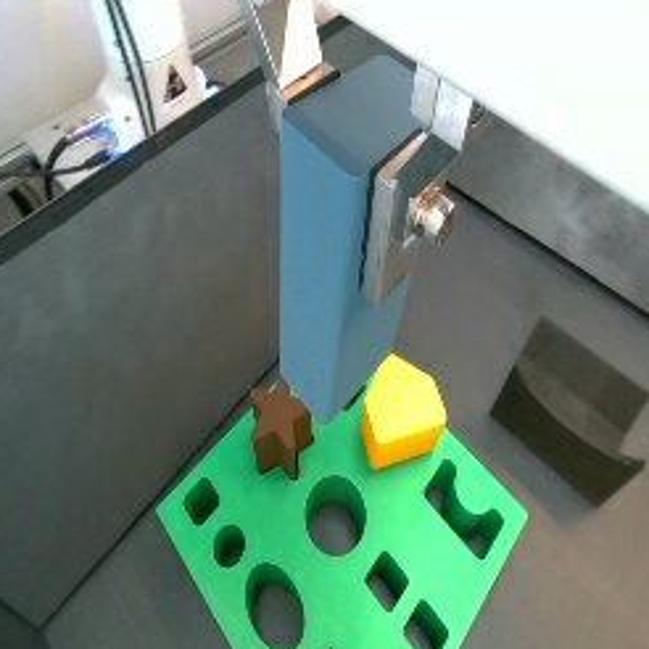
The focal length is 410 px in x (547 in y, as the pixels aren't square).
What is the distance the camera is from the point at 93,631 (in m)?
0.353

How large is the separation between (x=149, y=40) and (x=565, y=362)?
57.3cm

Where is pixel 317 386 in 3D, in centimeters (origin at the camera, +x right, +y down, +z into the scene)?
(-0.3, 2.0, 17.7)

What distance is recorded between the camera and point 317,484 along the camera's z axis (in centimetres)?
37.1

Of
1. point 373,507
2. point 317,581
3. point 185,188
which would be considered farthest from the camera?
point 185,188

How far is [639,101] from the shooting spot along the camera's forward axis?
58 mm

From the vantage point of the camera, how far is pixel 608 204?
1.763ft

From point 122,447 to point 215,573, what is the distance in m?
0.133

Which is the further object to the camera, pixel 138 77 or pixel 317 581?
pixel 138 77

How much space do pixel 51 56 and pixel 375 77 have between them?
791mm

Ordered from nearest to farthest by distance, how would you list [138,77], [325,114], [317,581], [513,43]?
[513,43], [325,114], [317,581], [138,77]

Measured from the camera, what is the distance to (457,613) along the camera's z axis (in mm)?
321

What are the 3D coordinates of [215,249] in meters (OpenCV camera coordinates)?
(-0.117, -0.060, 0.437)

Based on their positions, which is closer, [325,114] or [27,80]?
[325,114]

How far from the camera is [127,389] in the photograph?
0.389 metres

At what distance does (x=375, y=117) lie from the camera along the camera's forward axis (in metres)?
0.129

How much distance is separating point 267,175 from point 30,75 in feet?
1.699

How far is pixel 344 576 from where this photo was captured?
332mm

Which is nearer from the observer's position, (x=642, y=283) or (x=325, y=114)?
(x=325, y=114)

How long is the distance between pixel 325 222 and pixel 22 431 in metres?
0.343

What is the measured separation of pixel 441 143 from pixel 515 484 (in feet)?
1.256

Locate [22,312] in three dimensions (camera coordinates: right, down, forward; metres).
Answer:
(-0.253, -0.007, 0.337)

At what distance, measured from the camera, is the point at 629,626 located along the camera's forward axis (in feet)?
1.192
